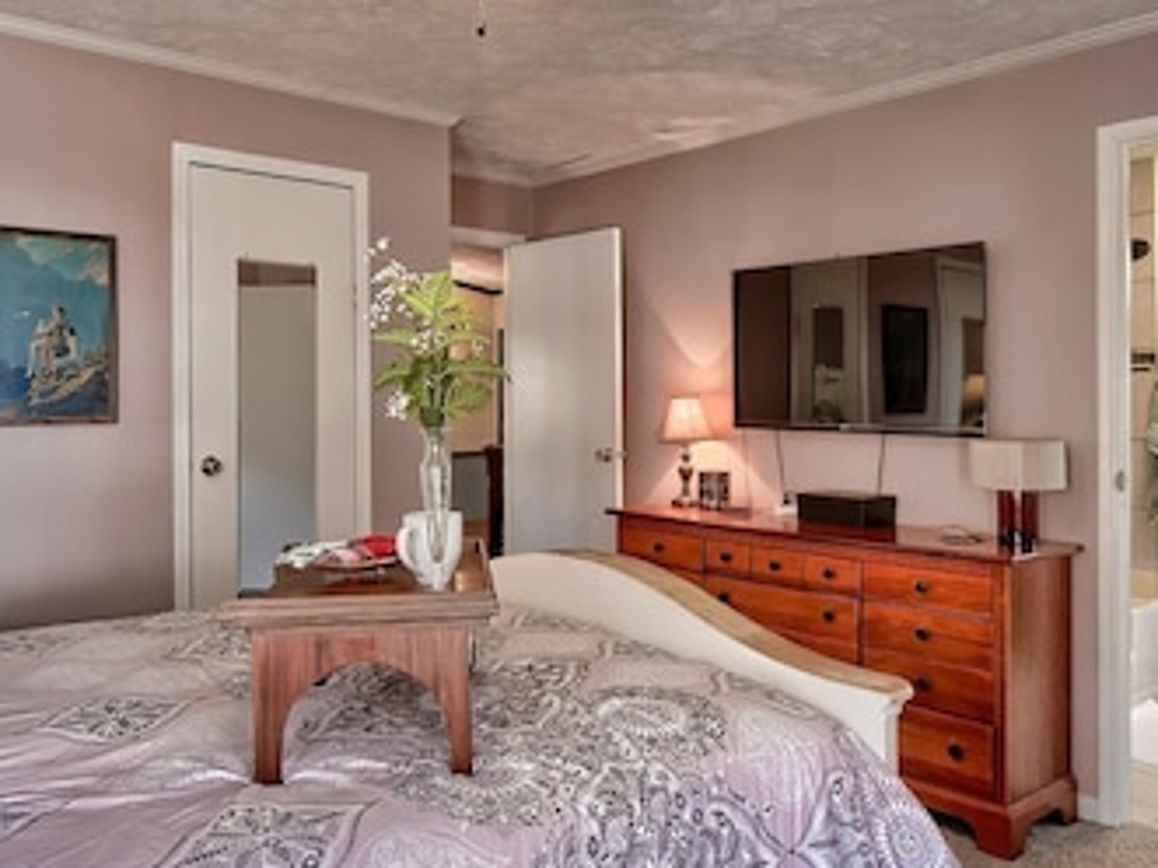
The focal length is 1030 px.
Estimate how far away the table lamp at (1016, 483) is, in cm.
324.6
